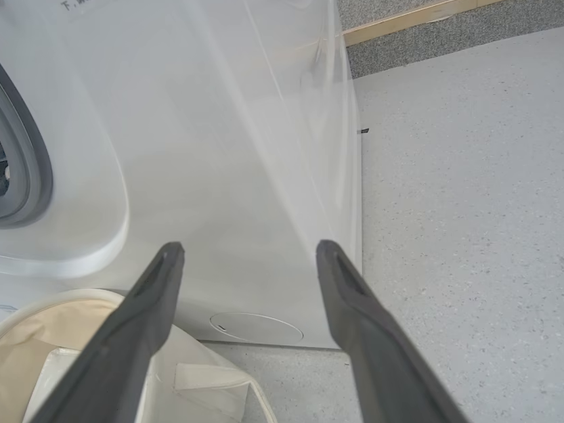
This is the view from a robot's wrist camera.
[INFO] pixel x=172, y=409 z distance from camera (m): 0.270
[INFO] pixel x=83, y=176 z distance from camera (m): 0.240
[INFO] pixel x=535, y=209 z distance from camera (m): 0.500
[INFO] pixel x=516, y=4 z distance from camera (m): 0.684
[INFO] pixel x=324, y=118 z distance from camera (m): 0.325
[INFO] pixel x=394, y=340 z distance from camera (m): 0.071
